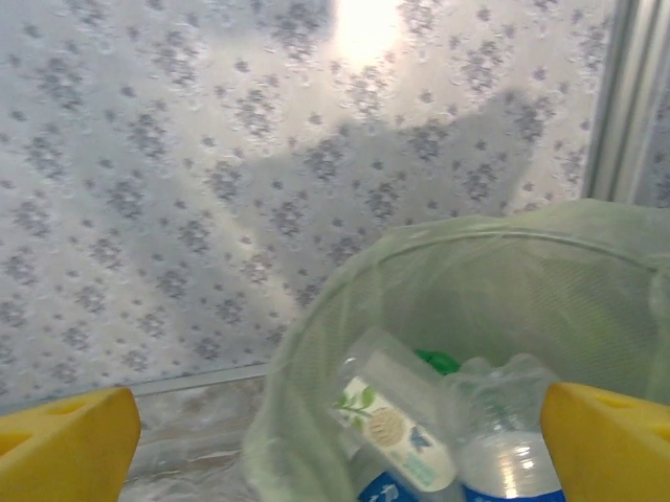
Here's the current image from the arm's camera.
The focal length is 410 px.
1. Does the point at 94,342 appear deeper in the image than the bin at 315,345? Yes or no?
Yes
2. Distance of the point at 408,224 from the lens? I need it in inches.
20.0 in
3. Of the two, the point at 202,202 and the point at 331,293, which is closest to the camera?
The point at 331,293
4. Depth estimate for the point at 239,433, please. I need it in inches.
20.8 in
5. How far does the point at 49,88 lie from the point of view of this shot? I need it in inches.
15.4 in
